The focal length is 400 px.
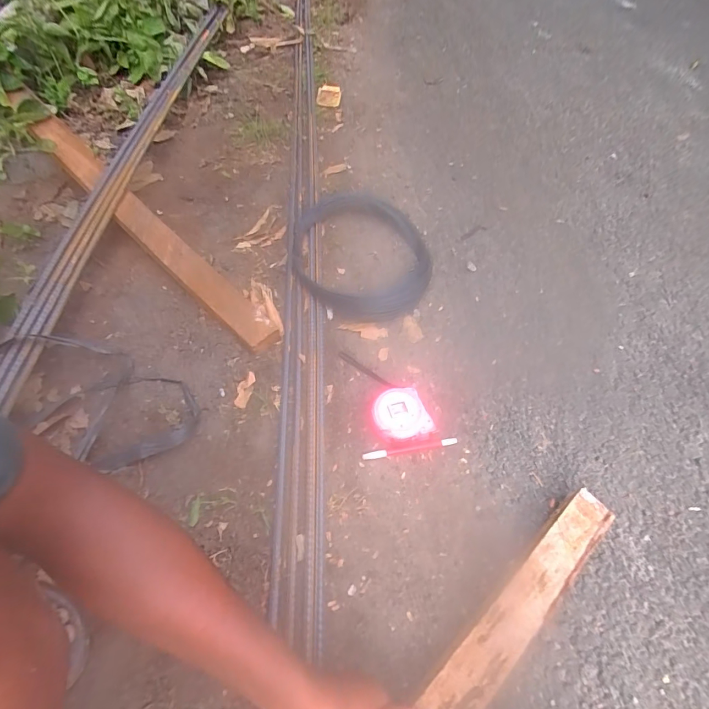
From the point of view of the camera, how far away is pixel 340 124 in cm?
108.0

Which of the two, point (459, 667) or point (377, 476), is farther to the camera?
point (377, 476)

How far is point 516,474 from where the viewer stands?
1.973 feet

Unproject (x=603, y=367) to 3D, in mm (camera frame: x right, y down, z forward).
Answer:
(430, 23, 697)

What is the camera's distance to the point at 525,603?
47.3 cm

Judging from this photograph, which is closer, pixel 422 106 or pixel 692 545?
pixel 692 545

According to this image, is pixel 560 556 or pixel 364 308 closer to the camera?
pixel 560 556

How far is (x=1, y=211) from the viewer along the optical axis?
2.652ft

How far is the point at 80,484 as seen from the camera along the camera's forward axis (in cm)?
29.4

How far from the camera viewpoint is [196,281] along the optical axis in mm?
714

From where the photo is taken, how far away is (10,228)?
74.7 cm

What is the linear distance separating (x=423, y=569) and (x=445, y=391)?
271 millimetres

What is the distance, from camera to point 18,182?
2.752 feet

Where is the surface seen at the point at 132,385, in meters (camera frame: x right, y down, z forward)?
(-0.355, 0.050, 0.642)

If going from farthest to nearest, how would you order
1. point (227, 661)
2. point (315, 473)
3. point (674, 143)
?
point (674, 143), point (315, 473), point (227, 661)

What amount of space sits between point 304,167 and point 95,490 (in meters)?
0.881

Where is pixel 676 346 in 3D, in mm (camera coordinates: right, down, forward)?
(582, -14, 728)

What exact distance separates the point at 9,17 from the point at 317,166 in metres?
0.727

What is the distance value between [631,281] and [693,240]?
22.3 centimetres

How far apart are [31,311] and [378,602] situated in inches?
26.74

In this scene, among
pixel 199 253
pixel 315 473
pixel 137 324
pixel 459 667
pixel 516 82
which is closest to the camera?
pixel 459 667

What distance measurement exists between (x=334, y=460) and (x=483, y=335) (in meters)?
0.356

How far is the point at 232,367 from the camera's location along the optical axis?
663 mm
